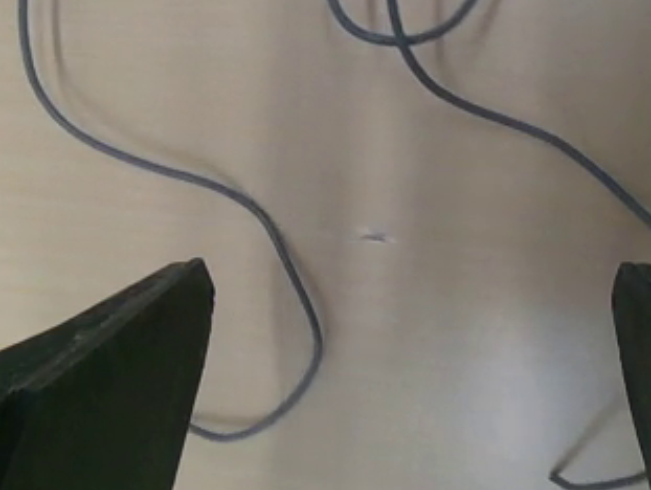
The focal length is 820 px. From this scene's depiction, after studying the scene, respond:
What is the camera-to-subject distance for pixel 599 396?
174 millimetres

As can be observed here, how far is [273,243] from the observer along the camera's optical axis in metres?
0.189

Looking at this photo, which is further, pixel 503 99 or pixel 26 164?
pixel 26 164

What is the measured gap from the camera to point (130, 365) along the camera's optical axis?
118 mm

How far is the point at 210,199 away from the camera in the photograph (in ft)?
0.625

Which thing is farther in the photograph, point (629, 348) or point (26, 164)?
point (26, 164)

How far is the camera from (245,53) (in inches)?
6.98

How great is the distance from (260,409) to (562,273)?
0.264 ft

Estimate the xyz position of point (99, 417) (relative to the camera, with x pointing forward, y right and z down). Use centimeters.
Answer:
(10.8, -2.8, 2.1)

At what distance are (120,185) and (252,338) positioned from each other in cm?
4.7

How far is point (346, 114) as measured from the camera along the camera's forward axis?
0.570 ft

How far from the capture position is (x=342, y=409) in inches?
7.70

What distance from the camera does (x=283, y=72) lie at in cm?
17.6

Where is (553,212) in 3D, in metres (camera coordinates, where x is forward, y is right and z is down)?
(0.165, 0.047, -0.007)

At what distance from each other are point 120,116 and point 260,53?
38 millimetres

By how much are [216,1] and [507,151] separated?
0.070 metres

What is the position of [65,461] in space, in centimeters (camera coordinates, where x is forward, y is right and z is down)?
(9.9, -2.9, 2.4)

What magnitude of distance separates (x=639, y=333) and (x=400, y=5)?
0.081 metres

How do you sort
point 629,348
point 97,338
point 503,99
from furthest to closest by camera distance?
point 503,99, point 629,348, point 97,338

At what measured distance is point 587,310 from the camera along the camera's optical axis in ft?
0.555

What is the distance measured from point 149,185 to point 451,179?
70 mm

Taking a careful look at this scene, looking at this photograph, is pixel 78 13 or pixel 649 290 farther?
pixel 78 13

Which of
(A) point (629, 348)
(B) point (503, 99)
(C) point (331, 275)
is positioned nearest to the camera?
(A) point (629, 348)
